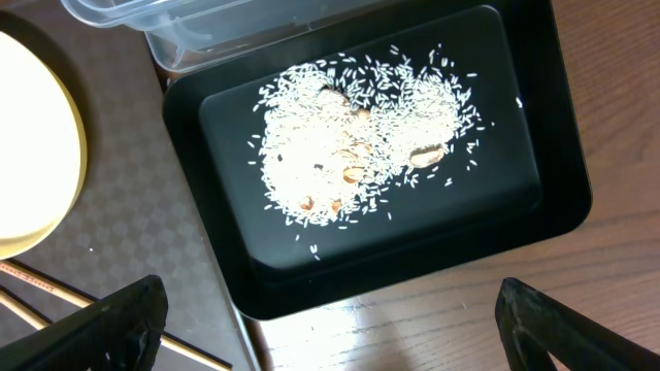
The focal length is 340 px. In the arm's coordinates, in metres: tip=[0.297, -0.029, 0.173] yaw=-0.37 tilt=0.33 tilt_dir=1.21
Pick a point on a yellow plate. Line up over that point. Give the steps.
Yellow plate: at (42, 132)
Where the gripper would land: (328, 204)
Offset right in the image ~ -0.233 m
Offset up in the image ~ 0.058 m
Image right, in the arm's axes = (cos(yaw), sin(yaw)) = (cos(-0.37), sin(-0.37)) = (0.932, -0.362)
Image up, in the arm's axes = (-sin(yaw), cos(yaw)) = (0.362, 0.932)
Move = offset right * image right + offset up * image up = -0.233 * (0.932, -0.362) + 0.058 * (0.362, 0.932) = (-0.196, 0.138) m
Goal = tip + move = (0.297, -0.029) + (-0.196, 0.138) = (0.101, 0.109) m
Length of the move = sqrt((-0.196)**2 + 0.138**2) = 0.240 m
Lined up to begin with (within 0.02 m)? 0.240 >= 0.02, so no
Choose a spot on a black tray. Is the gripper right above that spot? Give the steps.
Black tray: at (514, 202)
Where the gripper would land: (328, 204)
Offset right in the image ~ 0.153 m
Offset up in the image ~ 0.001 m
Image right, in the arm's axes = (cos(yaw), sin(yaw)) = (cos(-0.37), sin(-0.37)) = (0.932, -0.362)
Image up, in the arm's axes = (-sin(yaw), cos(yaw)) = (0.362, 0.932)
Move = offset right * image right + offset up * image up = 0.153 * (0.932, -0.362) + 0.001 * (0.362, 0.932) = (0.143, -0.054) m
Goal = tip + move = (0.297, -0.029) + (0.143, -0.054) = (0.440, -0.083) m
Length of the move = sqrt(0.143**2 + (-0.054)**2) = 0.153 m
Lined up (within 0.02 m)? 0.153 >= 0.02, so no
